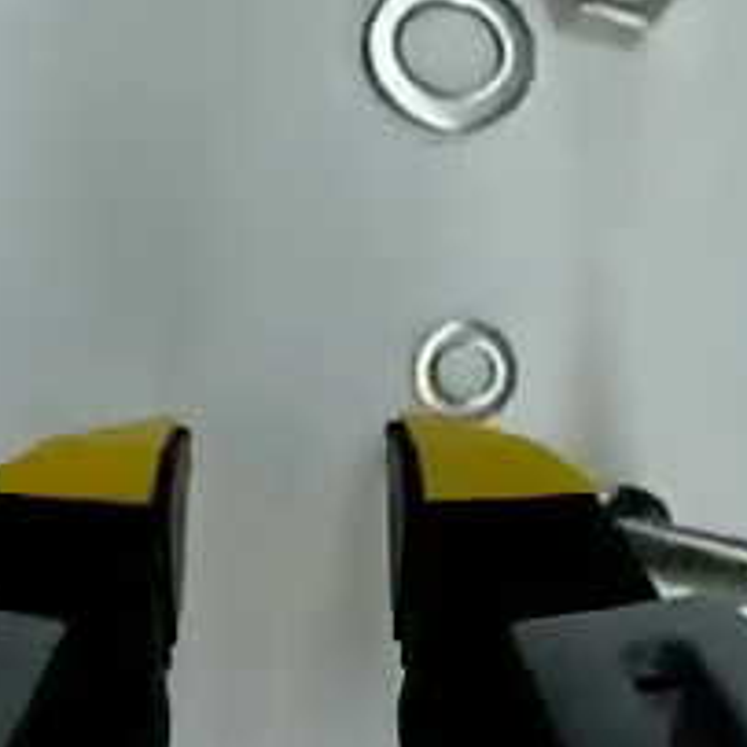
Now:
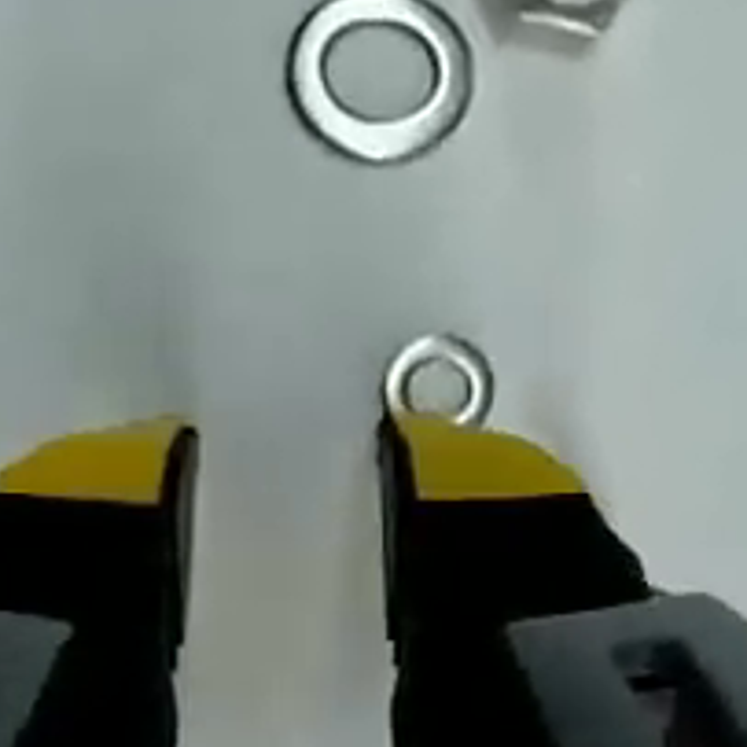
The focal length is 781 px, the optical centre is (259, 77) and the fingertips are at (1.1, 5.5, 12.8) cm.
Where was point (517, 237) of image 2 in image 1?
[566, 216]
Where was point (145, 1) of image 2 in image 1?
out of view
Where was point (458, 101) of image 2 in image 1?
[520, 82]
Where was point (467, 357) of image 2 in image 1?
[493, 343]
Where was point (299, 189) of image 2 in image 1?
[366, 160]
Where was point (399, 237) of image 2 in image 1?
[456, 211]
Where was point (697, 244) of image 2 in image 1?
[731, 235]
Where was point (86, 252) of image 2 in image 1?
[155, 218]
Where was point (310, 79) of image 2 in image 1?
[384, 52]
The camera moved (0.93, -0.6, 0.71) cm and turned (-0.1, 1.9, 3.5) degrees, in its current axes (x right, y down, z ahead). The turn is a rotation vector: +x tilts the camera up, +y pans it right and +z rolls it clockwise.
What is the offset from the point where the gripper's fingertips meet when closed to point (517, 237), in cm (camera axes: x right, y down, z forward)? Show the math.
Match in image 1: (566, 216)
Lens distortion: large, but it mostly cancels out here
Without the rotation = (566, 216) rotated by (0.1, -1.9, -3.5) degrees = (544, 195)
Parallax in y = 195 - 237 = -42 px
Pixels from centre = 195 - 77 = 118 px
Depth = (focal length * move down - pixels from centre * move ahead) / parallax = (781 * (-0.6) - 118 * 0.71) / (-42) = (-468.6 - 83.78) / (-42) = -552.38 / (-42) = 13.2 cm
Right of the camera ≈ 4.6 cm
Down from the camera ≈ 2.9 cm
Offset = (right, down, depth) - fingertips = (4.6, 2.9, 13.2) - (1.1, 5.5, 12.8) = (3.5, -2.6, 0.4) cm
Between the fingers? no
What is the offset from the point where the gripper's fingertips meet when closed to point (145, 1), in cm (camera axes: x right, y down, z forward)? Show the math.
Match in image 1: out of view, so can't triangulate
Depth ≈ 15.9 cm
Right of the camera = (x - centre x) * depth / focal length = (145 - 259) * 15.9 / 781 = -2.3 cm
Down from the camera = (y - centre y) * depth / focal length = (1 - 77) * 15.9 / 781 = -1.5 cm
Offset = (right, down, depth) - fingertips = (-2.3, -1.5, 15.9) - (1.1, 5.5, 12.8) = (-3.4, -7.0, 3.1) cm
Between the fingers? no
